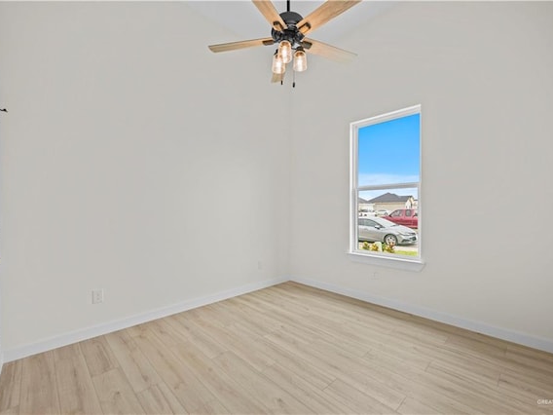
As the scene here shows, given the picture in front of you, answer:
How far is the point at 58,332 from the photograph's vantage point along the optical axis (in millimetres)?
2409

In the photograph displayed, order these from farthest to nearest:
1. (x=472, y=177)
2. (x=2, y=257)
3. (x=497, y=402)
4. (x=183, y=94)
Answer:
(x=183, y=94) → (x=472, y=177) → (x=2, y=257) → (x=497, y=402)

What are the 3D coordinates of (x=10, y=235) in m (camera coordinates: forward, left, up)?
(2.20, 2.12, -0.22)

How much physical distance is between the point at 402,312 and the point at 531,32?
290cm

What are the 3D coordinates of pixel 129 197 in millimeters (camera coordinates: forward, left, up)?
(2796, 1505, 105)

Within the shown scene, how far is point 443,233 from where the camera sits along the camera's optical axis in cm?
279

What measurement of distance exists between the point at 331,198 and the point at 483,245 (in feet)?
6.05

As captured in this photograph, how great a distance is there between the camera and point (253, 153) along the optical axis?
12.9 feet

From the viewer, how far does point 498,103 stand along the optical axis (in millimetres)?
2425

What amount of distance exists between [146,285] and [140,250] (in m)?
0.39

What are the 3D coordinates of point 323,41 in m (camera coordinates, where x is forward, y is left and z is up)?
(3.70, -0.65, 2.28)

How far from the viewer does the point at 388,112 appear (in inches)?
127

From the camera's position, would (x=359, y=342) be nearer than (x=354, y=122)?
Yes

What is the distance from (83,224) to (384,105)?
347 cm

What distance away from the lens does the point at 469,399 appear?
1.69m

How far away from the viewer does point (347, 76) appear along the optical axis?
3.62 m

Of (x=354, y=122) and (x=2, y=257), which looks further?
(x=354, y=122)

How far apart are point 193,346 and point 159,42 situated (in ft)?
10.4

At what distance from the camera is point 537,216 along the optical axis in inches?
88.5

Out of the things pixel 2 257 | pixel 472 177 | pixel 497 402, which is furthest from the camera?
pixel 472 177

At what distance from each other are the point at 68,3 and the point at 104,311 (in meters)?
2.85

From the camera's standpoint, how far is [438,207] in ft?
9.27

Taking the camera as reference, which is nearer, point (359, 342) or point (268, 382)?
point (268, 382)
